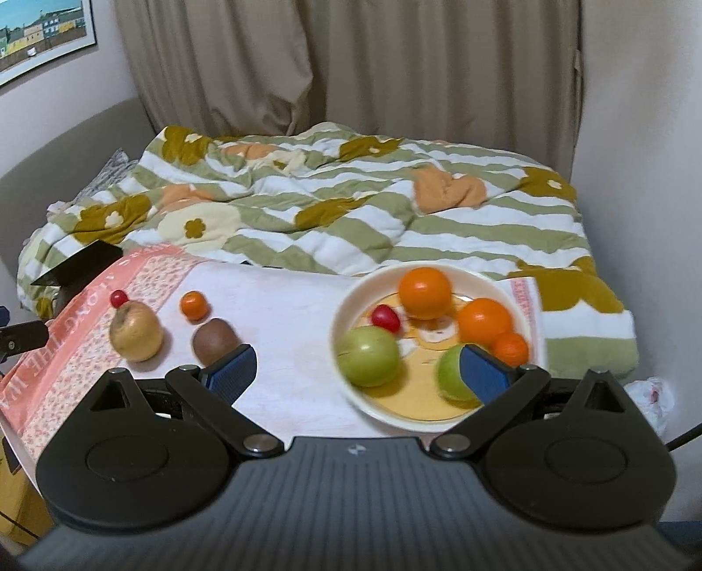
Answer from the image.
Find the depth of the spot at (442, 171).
Approximately 0.936 metres.
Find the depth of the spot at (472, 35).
Approximately 0.958 metres.
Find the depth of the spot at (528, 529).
Approximately 0.033 metres.
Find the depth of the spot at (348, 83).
Approximately 1.239 metres.
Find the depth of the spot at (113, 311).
Approximately 0.397 metres.
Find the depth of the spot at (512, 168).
Approximately 0.951 metres.
